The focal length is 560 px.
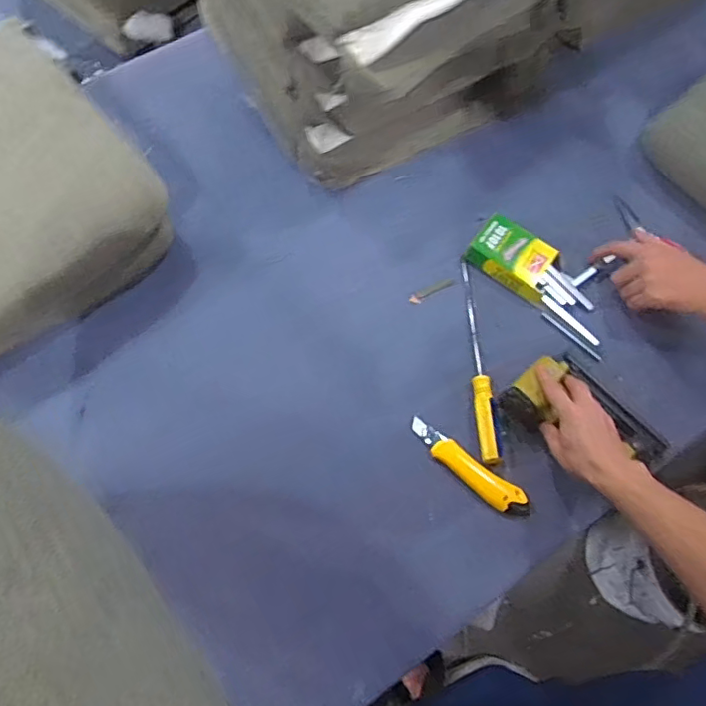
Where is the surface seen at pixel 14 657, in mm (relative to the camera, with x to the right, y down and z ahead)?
(-166, 150, 275)

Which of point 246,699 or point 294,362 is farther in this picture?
point 294,362

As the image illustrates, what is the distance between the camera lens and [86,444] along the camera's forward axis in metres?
0.698

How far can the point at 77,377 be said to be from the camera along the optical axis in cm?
74.2

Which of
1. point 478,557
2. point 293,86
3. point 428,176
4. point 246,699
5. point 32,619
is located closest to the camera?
point 32,619

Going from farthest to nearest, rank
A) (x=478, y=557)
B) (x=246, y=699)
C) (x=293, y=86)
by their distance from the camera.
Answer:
(x=293, y=86), (x=478, y=557), (x=246, y=699)

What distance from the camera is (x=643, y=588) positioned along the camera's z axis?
110.0cm

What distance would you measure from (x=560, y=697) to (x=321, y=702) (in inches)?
10.86

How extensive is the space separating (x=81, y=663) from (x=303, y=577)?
0.380 metres

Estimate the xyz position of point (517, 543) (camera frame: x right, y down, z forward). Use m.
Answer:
(0.203, 0.236, 0.690)

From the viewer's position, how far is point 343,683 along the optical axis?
633mm

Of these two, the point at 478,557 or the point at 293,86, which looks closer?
the point at 478,557

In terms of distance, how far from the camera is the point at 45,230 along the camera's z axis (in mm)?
683

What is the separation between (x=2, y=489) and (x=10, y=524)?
4.0 cm

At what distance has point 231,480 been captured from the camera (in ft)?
2.298

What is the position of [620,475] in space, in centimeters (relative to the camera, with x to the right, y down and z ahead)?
(28.1, 12.8, 58.7)

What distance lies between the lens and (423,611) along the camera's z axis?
0.661m

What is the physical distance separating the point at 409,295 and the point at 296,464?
0.951ft

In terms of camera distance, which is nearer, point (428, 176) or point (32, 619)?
point (32, 619)

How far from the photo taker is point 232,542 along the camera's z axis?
68.2 cm

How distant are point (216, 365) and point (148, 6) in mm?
768

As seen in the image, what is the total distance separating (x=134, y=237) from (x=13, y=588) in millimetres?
504

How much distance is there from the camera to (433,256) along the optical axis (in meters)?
0.844
